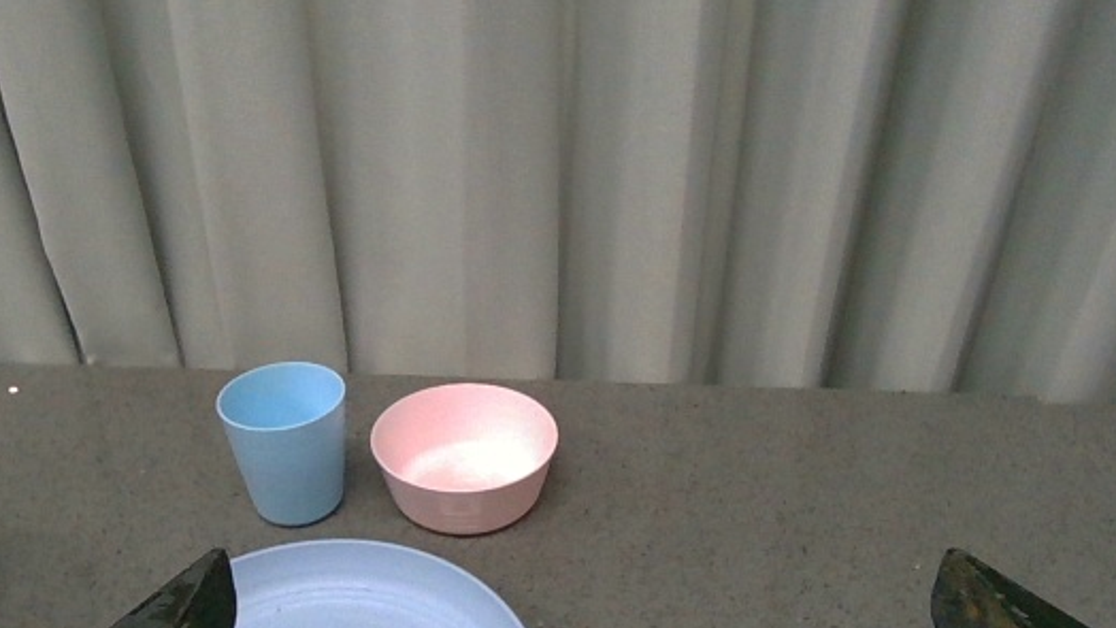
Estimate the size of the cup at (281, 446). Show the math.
True span ≈ 10.3 cm
Edge pixels: (281, 362), (281, 524)
Span in the image = 524 − 362 = 162 px
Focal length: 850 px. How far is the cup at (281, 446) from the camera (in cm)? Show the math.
Depth = focal length × true span / span in the image = 850 × 10.3 / 162 = 54.0 cm
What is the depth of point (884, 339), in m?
0.675
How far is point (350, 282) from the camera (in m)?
0.676
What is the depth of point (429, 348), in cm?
68.9
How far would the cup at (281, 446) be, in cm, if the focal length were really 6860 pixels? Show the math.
Depth = focal length × true span / span in the image = 6860 × 10.3 / 162 = 436.2 cm
